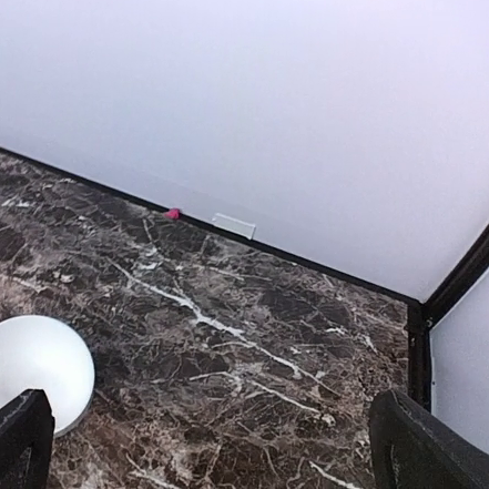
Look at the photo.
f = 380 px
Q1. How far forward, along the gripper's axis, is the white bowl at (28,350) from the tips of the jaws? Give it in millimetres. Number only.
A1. 170

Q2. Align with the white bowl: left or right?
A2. left

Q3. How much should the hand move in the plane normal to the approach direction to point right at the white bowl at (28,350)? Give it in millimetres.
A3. 170 left, 155 down

